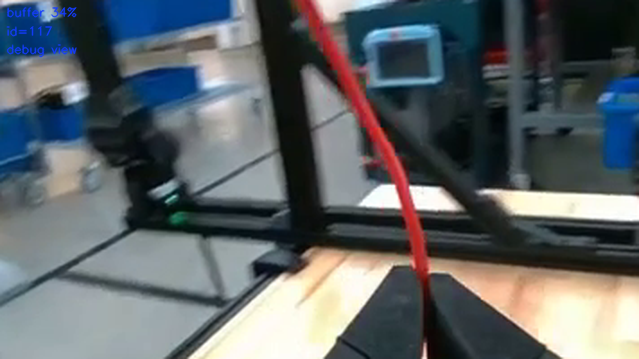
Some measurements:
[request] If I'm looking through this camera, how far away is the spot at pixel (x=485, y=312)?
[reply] About 0.3 feet.
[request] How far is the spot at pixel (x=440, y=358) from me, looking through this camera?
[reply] Around 0.3 feet.
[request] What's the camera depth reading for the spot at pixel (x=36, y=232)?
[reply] About 9.9 feet.
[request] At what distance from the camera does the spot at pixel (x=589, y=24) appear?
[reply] The spot at pixel (x=589, y=24) sits about 9.8 feet away.
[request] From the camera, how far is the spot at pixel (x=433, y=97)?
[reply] It's 8.1 feet away.
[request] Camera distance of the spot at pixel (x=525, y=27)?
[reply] Roughly 7.2 feet.
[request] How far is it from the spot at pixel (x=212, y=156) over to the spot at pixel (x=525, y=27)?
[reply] Roughly 7.4 feet in a straight line.
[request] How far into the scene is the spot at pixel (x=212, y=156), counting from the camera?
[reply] Roughly 12.7 feet from the viewpoint.
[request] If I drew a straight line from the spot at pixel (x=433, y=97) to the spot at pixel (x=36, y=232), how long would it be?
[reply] approx 6.8 feet
